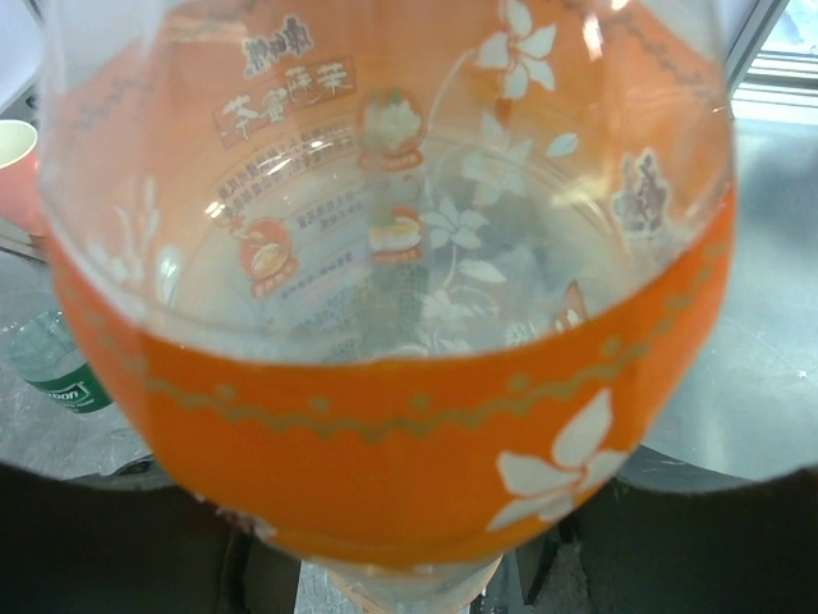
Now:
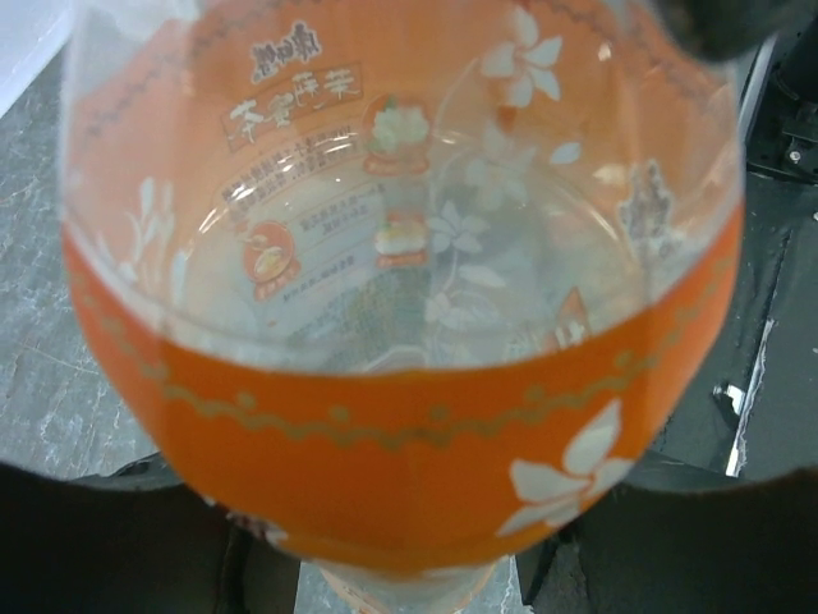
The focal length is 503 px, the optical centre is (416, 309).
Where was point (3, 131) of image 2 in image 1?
out of view
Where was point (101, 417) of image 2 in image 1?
out of view
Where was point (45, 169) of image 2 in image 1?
out of view
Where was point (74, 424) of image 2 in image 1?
out of view
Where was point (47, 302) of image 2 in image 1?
out of view
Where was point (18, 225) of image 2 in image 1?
out of view
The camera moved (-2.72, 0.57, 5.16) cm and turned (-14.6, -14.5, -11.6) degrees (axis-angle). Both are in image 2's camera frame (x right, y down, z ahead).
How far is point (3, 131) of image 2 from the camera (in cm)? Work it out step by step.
Same point in image 1: out of view, so can't triangulate
Estimated depth ≈ 54.0 cm
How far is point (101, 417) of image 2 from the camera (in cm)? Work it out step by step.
Same point in image 1: out of view, so can't triangulate
Estimated depth ≈ 41.1 cm
